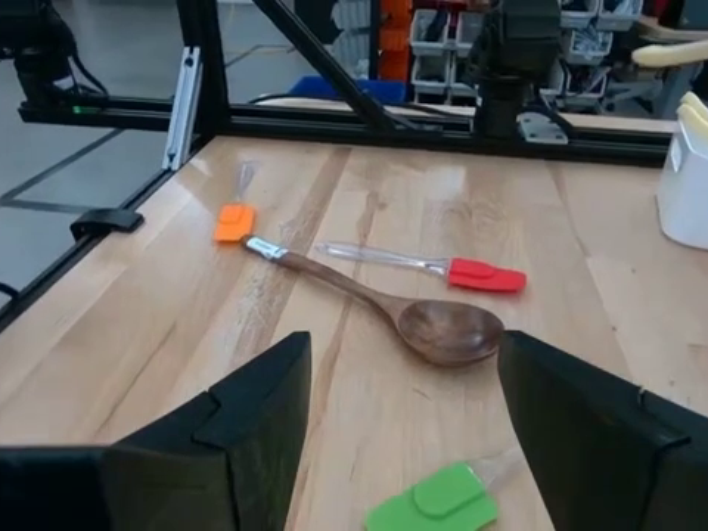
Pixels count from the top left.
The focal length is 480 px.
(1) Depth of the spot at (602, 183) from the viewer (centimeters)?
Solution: 52.4 centimeters
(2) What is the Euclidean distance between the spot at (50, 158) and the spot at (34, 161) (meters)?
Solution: 0.074 meters
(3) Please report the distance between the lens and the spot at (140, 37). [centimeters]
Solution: 381.0 centimeters
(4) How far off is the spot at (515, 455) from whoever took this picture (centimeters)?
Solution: 25.2 centimeters
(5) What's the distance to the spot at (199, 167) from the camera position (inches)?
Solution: 21.2 inches
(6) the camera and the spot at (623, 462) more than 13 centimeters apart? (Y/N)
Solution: N
